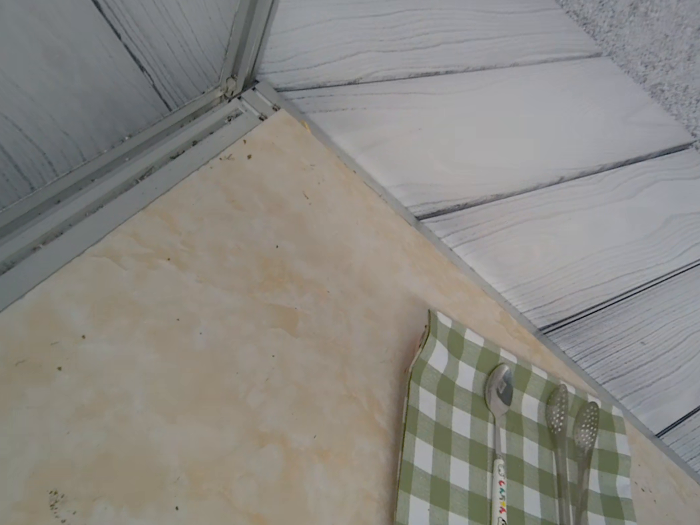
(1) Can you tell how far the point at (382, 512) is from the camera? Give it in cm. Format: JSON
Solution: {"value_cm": 35.4}
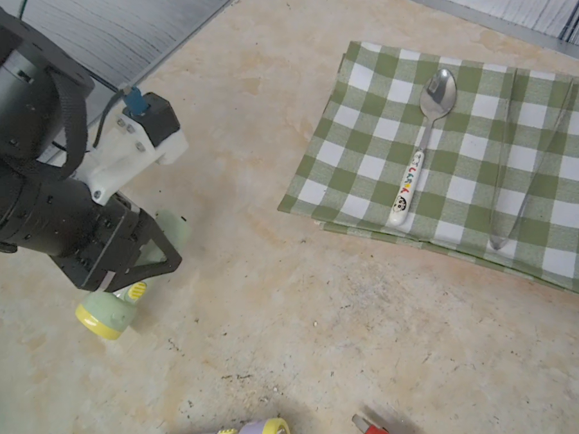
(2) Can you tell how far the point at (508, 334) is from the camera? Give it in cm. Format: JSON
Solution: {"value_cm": 34.1}
